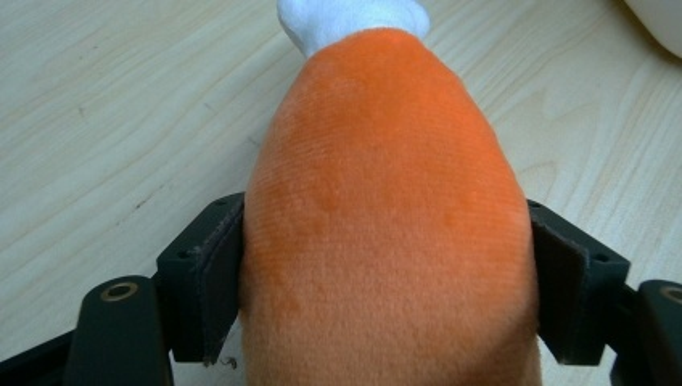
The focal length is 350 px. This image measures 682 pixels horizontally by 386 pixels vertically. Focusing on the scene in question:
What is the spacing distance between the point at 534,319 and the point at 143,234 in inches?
4.96

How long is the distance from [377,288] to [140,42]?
0.165 meters

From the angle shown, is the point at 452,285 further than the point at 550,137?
No

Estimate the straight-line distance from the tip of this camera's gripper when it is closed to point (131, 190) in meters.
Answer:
0.093

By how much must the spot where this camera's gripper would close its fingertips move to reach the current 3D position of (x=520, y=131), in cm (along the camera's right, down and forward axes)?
(6.8, -3.4, 3.7)

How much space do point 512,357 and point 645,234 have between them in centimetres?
11.4

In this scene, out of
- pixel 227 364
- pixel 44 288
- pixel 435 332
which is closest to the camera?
pixel 435 332

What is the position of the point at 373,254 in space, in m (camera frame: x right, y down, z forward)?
(0.006, 0.011, 0.064)

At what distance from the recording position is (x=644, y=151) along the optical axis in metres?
0.149

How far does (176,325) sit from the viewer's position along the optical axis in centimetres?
6.7

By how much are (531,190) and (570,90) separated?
58 millimetres

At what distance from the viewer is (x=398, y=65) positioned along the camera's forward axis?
0.079 meters

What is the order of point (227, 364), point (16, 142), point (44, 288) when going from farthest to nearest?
point (16, 142), point (44, 288), point (227, 364)

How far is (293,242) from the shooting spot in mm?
69

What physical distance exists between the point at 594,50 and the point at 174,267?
8.08 inches

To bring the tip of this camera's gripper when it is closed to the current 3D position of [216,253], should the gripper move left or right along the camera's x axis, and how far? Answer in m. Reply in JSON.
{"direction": "left", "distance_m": 0.034}

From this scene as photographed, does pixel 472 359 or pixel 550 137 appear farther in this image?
pixel 550 137

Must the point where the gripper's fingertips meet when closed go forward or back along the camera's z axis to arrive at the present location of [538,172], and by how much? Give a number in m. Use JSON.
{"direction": "forward", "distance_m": 0.030}

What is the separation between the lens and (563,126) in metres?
0.153

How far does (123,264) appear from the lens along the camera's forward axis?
12.3 cm

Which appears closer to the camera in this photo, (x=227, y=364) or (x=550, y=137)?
(x=227, y=364)

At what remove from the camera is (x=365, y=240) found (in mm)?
65

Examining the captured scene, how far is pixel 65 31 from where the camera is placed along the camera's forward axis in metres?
0.161

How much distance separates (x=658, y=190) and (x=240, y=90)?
181mm

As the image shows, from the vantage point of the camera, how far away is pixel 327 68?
0.081m

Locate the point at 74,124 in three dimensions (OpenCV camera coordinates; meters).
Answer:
(-0.110, -0.028, 0.143)

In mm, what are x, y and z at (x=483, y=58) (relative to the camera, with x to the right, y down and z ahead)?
(67, -64, 165)
